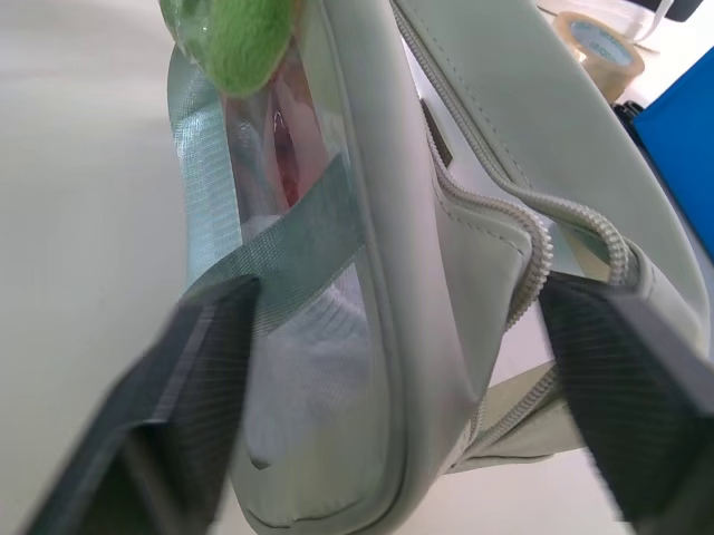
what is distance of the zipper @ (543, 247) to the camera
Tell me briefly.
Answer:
Close to 8.4 centimeters.
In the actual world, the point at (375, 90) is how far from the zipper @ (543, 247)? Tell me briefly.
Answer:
That's roughly 4.4 centimeters.
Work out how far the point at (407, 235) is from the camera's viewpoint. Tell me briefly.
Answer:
That's 7.7 centimeters.
